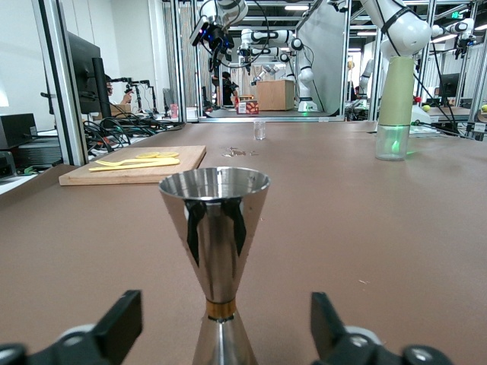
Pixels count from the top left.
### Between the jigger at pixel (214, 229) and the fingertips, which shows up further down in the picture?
the fingertips

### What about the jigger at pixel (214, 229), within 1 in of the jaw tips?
no

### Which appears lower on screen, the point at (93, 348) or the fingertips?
the point at (93, 348)

